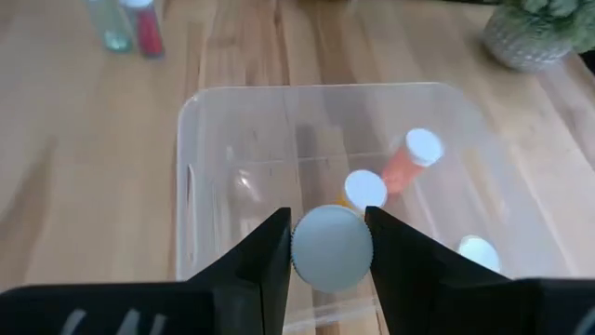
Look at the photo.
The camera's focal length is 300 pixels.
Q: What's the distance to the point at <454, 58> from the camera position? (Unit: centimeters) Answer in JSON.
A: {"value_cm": 34.1}
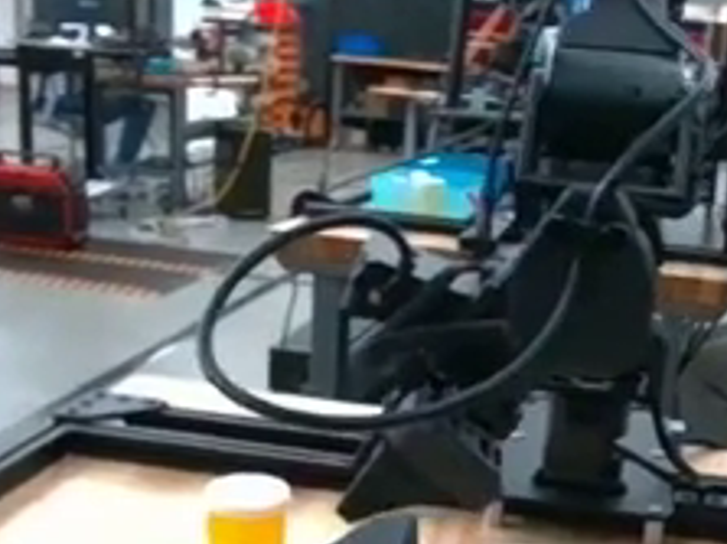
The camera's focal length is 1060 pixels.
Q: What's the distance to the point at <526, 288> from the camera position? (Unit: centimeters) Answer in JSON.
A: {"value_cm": 52.0}
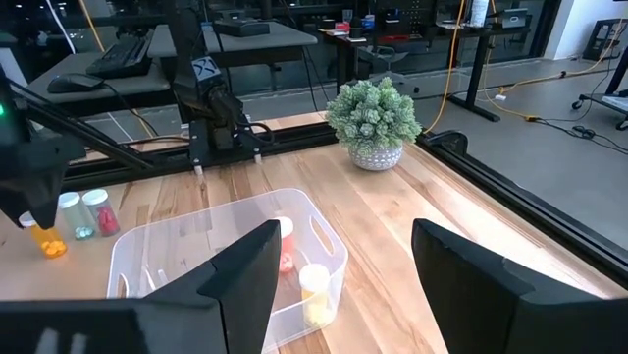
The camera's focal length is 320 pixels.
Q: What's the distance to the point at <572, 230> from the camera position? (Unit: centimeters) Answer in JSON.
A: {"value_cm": 39.3}
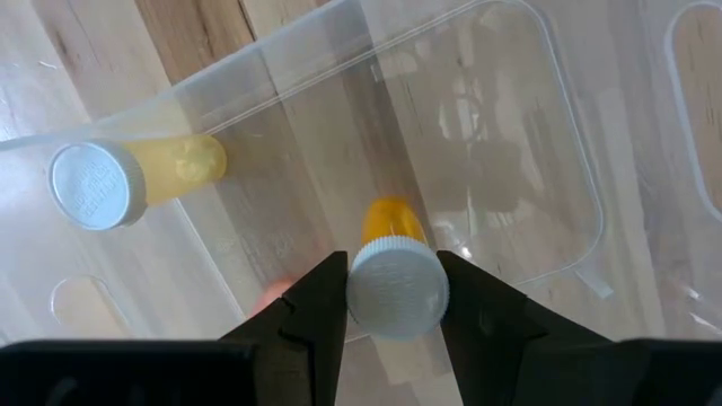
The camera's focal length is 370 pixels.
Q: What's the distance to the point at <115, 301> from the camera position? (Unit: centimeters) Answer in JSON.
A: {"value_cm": 20.1}
